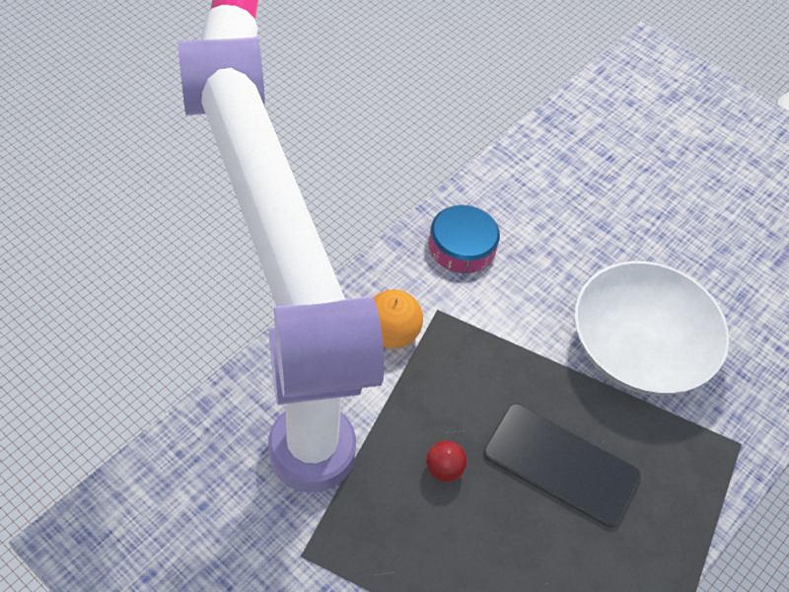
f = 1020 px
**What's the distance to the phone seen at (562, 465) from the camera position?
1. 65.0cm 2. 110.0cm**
2

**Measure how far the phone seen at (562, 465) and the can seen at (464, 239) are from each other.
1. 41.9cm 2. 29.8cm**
2

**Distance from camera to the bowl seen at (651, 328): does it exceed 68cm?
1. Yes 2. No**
1

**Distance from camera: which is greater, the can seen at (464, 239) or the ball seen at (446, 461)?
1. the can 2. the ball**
1

